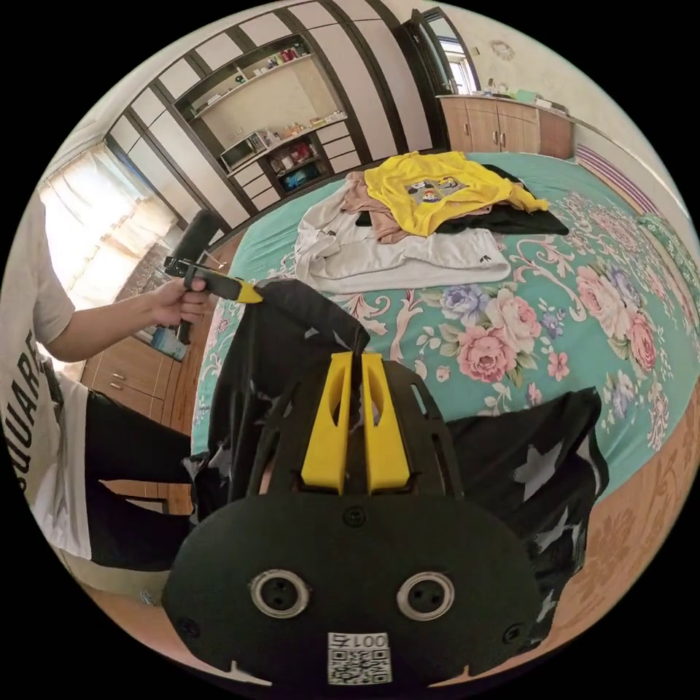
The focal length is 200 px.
What's the distance from my viewpoint to point (222, 262)? [centimetres] No need to be exact.
=> The camera is 208 centimetres from point (222, 262).
Estimate the distance from the camera to point (343, 182). [centimetres] No need to be exact.
=> Point (343, 182) sits about 60 centimetres away.
How much deeper does point (267, 224) sit in the image than point (506, 320)? [centimetres] No need to be exact.
=> Looks like 40 centimetres.
How far is point (506, 320) away from point (456, 297)? [centimetres] No need to be exact.
=> Somewhere around 8 centimetres.
Check whether the distance from the camera to point (386, 257) is below 80 centimetres. Reply YES or NO.
=> YES
Estimate how far from the lens point (469, 196) is. [centimetres] No need to be exact.
=> It's 32 centimetres away.
is point (456, 297) closer than 20 centimetres to the camera
Reply YES or NO.
=> NO
I'd like to know the distance between point (267, 224) and point (222, 262). [centimetres] No need to be exact.
=> Somewhere around 205 centimetres.
